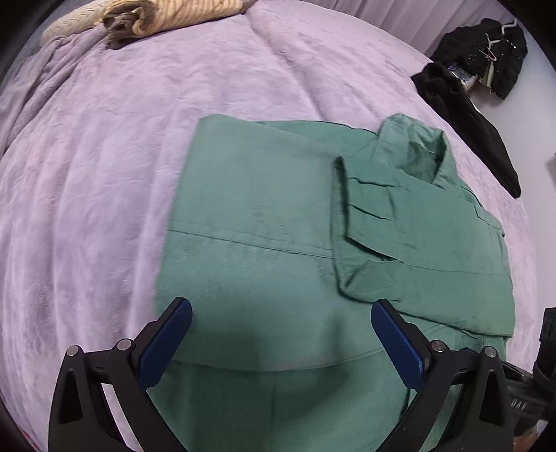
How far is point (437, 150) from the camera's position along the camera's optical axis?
23.9cm

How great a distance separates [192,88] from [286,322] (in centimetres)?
28.7

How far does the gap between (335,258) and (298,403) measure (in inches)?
4.90

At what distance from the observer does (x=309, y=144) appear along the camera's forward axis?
0.200 m

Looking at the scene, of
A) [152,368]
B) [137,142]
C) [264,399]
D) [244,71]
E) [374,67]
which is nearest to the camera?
[152,368]

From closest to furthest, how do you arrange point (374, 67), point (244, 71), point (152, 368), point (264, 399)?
point (152, 368)
point (264, 399)
point (244, 71)
point (374, 67)

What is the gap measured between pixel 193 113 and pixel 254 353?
24.2 centimetres

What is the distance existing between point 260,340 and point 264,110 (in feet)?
0.776

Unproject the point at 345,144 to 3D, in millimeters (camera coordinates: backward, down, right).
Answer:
(-212, -102, 72)

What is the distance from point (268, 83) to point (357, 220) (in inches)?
8.48

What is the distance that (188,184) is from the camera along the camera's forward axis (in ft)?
0.526

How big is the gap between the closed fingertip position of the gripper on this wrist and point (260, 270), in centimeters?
3.3

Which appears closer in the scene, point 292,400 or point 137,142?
point 292,400

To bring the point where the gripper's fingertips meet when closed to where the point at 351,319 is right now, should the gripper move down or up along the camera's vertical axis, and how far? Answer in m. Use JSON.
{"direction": "down", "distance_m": 0.033}

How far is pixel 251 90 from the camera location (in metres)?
0.224

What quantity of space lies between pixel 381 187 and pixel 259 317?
7.07 inches

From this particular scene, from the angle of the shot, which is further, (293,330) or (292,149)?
(292,149)

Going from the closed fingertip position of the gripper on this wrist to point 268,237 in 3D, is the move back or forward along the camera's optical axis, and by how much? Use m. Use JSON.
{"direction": "forward", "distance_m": 0.036}

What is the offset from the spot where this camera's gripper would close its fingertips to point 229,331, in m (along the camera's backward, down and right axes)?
(-0.009, 0.032, -0.035)

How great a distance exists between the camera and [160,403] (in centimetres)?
10.3

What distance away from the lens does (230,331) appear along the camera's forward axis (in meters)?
0.140

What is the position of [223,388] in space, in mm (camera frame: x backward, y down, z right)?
(-122, 108, -40)

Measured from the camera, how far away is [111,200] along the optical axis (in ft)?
0.511

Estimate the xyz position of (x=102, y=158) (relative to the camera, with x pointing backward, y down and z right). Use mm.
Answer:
(-167, -89, -199)

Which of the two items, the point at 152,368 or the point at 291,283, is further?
the point at 291,283

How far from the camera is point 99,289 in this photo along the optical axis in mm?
129

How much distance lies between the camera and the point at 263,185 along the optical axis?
17.7 centimetres
